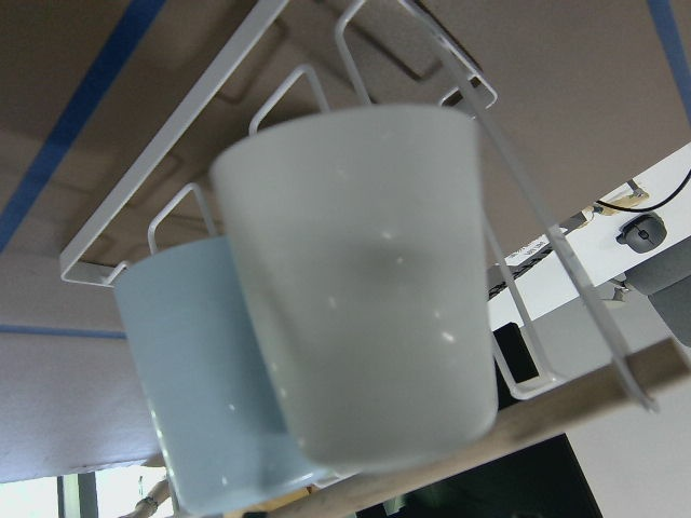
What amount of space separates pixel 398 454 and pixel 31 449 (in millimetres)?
569

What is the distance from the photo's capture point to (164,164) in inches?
9.80

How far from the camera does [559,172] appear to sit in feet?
1.255

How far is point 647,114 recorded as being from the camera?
0.351 meters

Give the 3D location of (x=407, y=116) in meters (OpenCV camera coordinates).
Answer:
(0.015, -0.034, 0.120)

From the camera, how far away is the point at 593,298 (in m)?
0.154

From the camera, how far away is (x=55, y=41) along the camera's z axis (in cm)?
18.2

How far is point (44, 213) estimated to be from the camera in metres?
0.253

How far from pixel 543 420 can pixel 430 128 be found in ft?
0.320

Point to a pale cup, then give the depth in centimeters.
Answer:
[189,378], 15.3 centimeters

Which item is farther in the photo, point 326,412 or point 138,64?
point 138,64

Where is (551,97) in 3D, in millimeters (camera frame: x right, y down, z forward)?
(123, -96, 301)

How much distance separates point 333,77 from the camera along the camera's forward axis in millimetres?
233

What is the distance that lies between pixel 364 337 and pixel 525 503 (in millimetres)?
529

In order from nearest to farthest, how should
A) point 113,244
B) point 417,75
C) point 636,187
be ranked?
point 417,75, point 113,244, point 636,187

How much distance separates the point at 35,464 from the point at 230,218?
61.9 cm

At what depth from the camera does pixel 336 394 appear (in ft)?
0.422
